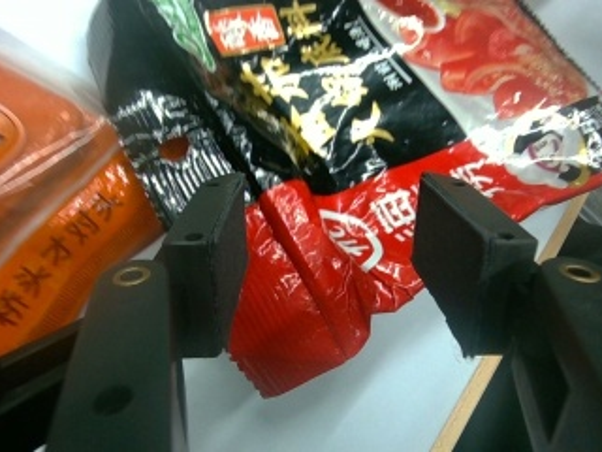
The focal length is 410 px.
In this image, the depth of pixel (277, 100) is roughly 6 in.
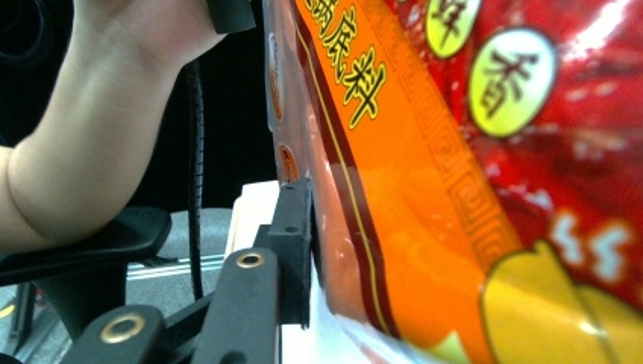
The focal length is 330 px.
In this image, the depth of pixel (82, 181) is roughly 11 in.
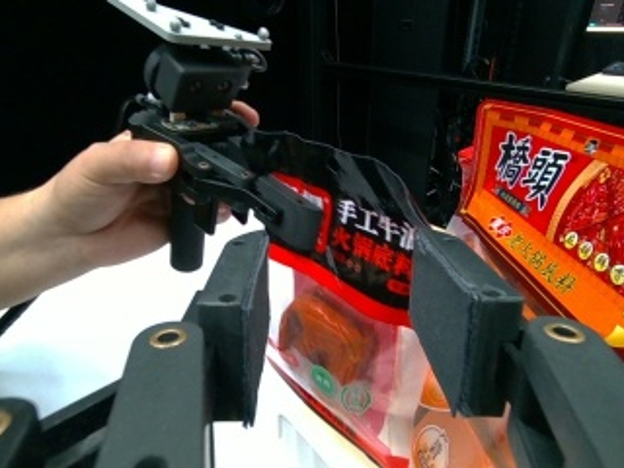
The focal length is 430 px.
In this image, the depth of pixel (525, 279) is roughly 9 in.
